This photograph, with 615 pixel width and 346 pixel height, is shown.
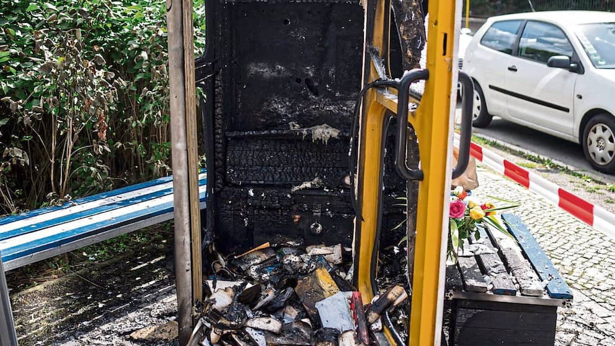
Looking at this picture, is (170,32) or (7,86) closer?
(170,32)

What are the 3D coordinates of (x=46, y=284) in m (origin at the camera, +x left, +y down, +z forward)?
(1.68, 0.72, 3.97)

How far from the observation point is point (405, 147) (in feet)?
6.88

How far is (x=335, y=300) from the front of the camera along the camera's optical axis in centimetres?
321

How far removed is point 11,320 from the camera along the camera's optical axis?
2357 mm

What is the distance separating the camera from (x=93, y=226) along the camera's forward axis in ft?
11.6

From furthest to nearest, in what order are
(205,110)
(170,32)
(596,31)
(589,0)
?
(589,0), (596,31), (205,110), (170,32)

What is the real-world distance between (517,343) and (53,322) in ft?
8.29

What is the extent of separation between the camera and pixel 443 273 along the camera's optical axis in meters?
2.08

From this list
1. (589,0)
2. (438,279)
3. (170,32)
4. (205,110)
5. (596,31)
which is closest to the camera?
(438,279)

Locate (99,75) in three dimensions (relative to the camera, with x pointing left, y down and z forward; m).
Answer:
(1.39, -0.65, 4.11)

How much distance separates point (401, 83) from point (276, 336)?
156cm

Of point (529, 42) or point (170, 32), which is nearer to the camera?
point (170, 32)

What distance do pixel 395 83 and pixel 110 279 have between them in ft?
8.56

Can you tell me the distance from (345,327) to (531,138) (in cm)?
595

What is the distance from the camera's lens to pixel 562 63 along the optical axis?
6902 millimetres

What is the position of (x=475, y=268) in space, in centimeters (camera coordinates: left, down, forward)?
(-83, 48, 307)

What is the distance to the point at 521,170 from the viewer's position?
5758 millimetres

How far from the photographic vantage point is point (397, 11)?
2.68m

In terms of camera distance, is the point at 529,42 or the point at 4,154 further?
the point at 529,42

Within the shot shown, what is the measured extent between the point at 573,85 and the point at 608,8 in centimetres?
1107

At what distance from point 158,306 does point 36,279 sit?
0.93m

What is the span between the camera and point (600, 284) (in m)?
4.08
